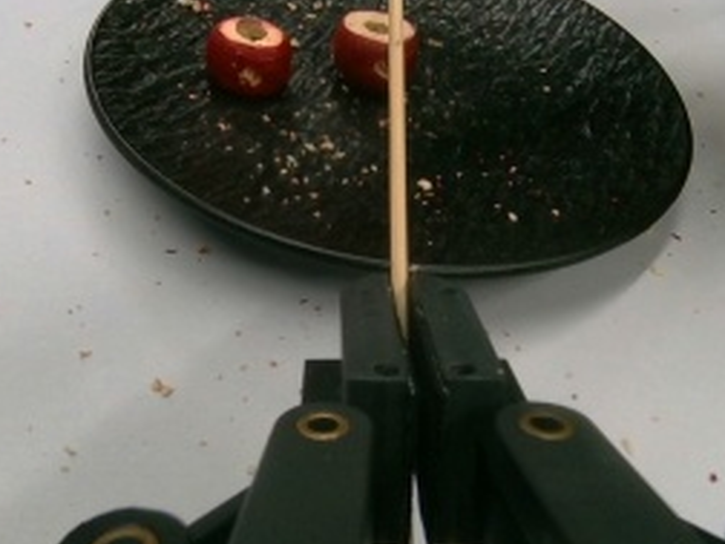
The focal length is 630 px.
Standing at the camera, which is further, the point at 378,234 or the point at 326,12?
the point at 326,12

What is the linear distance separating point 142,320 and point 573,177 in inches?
5.56

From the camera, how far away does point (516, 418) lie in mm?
72

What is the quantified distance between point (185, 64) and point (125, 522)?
19.1 centimetres

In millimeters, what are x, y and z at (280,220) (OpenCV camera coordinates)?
(-22, -14, 165)

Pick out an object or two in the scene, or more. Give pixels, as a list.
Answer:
- skewer [392,119]

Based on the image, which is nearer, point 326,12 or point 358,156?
point 358,156

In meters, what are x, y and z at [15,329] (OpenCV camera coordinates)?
(-0.089, 0.015, 0.154)

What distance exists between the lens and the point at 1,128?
0.204 m

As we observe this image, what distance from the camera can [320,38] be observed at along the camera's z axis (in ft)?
0.825

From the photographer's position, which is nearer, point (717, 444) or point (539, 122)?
point (717, 444)

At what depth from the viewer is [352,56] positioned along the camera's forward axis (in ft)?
0.722

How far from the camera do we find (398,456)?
0.258ft

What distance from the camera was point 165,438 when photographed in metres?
0.141

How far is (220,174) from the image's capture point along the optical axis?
0.177 metres

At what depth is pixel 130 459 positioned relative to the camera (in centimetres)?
13.7

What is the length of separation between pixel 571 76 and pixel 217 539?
234 mm

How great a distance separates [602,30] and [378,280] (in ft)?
0.683
